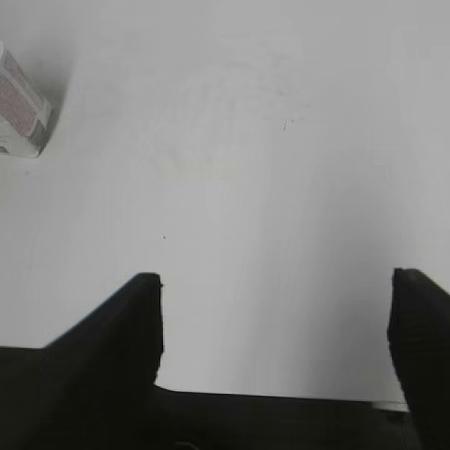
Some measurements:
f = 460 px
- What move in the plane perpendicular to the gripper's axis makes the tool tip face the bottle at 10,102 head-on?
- 0.20 m left, 0.00 m up
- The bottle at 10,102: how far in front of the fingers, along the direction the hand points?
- 0.26 m
